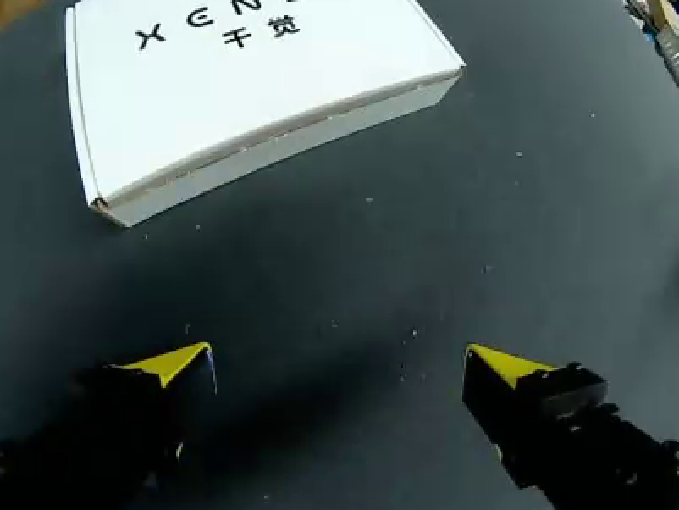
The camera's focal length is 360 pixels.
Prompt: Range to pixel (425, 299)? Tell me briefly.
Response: Estimated at 0.182 m.

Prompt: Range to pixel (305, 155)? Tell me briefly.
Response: Estimated at 0.183 m.

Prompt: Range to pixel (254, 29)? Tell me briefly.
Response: Estimated at 0.136 m.

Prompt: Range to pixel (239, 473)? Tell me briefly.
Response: Estimated at 0.148 m.

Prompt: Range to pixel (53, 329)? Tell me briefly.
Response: Estimated at 0.140 m.

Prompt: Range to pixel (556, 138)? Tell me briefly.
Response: Estimated at 0.224 m.

